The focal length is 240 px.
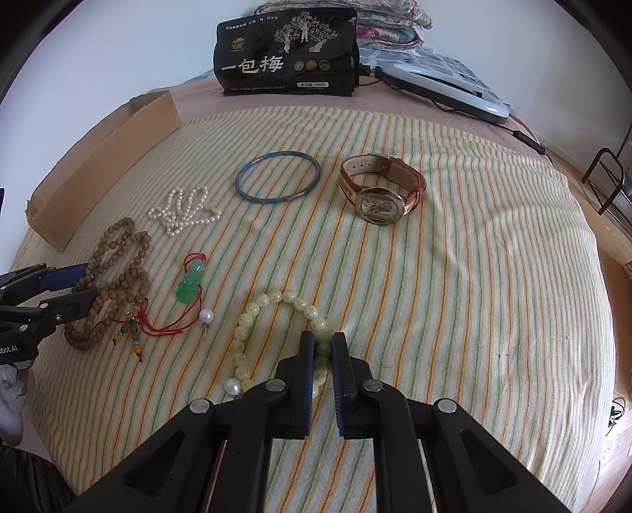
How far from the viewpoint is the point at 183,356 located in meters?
0.119

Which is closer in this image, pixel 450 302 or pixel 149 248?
pixel 450 302

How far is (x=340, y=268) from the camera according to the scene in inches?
5.56

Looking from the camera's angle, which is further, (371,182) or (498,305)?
(371,182)

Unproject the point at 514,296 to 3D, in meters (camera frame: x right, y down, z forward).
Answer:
(0.135, 0.015, 0.126)

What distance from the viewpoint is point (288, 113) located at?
243 millimetres

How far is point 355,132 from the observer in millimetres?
214

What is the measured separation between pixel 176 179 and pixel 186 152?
0.052 meters

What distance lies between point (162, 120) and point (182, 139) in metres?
0.056

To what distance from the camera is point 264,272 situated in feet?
0.466

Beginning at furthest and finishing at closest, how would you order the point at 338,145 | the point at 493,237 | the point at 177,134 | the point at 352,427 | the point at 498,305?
the point at 177,134
the point at 338,145
the point at 493,237
the point at 498,305
the point at 352,427

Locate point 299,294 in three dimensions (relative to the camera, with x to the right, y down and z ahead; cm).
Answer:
(-1.0, 1.1, 13.6)

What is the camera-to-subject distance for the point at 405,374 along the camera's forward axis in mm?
112

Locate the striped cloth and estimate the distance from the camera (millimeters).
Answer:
[474,276], 134 millimeters

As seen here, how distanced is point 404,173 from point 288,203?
0.091 meters

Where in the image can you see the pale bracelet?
(277, 300)

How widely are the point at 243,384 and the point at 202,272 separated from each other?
0.076 metres

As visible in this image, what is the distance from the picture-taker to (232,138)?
0.735 ft

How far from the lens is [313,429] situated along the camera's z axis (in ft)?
0.331
